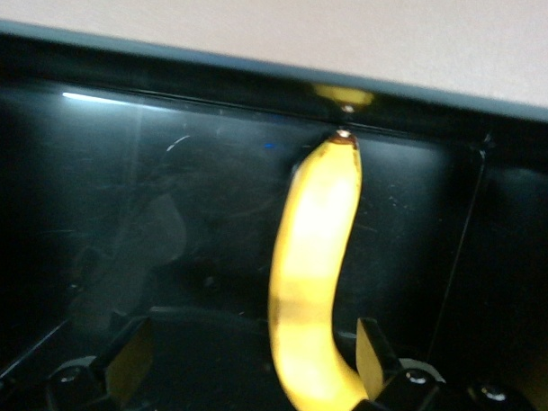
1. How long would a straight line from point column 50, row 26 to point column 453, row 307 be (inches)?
11.3 in
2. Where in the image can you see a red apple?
There isn't a red apple in this view.
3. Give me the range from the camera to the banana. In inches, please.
7.0 in
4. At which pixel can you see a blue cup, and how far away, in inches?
I can't spot any blue cup.
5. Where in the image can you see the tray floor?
column 121, row 210
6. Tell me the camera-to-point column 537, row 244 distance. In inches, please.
6.6 in
